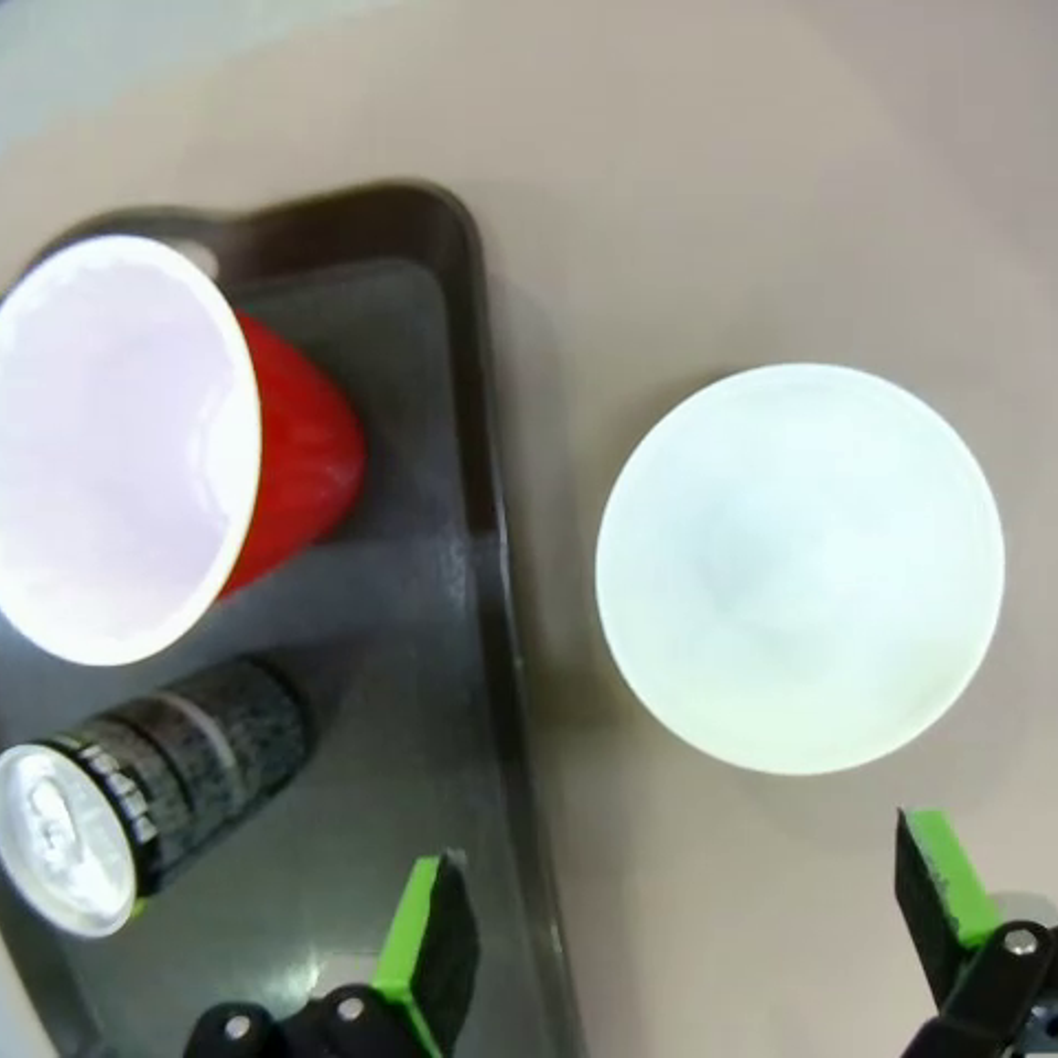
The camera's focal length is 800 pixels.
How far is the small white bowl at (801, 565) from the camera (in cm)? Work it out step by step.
Real span ≈ 11.8 cm
Edge pixels: (800, 364), (800, 774)
Span in the image = 774 − 364 = 410 px
Distance = focal length × real span / span in the image = 800 × 11.8 / 410 = 23.0 cm
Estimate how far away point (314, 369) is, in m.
0.226
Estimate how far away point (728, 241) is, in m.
0.241
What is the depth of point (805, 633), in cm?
24.1
